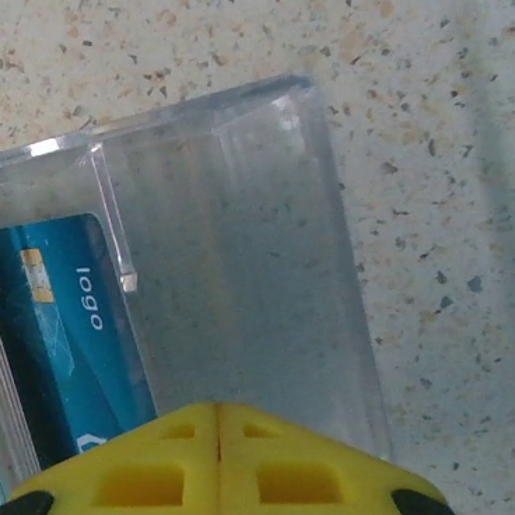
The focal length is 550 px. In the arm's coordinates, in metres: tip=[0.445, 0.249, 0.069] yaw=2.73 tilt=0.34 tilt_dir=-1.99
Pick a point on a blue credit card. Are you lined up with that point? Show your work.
Blue credit card: pixel (52, 288)
Going straight down, the gripper lands at: (218, 334)
Error right in the picture ~ -0.032 m
Error up in the picture ~ 0.022 m
Picture right, in the arm's axes = (cos(yaw), sin(yaw)) = (cos(2.73), sin(2.73)) = (-0.916, 0.400)
Picture up, in the arm's axes = (-sin(yaw), cos(yaw)) = (-0.400, -0.916)
Move = error right * picture right + error up * picture up = -0.032 * (-0.916, 0.400) + 0.022 * (-0.400, -0.916) = (0.021, -0.033) m
New position = tip + move = (0.445, 0.249) + (0.021, -0.033) = (0.466, 0.216) m
Length of the move = sqrt(0.021**2 + (-0.033)**2) = 0.039 m
Lined up (within 0.02 m)? 0.039 >= 0.02, so no
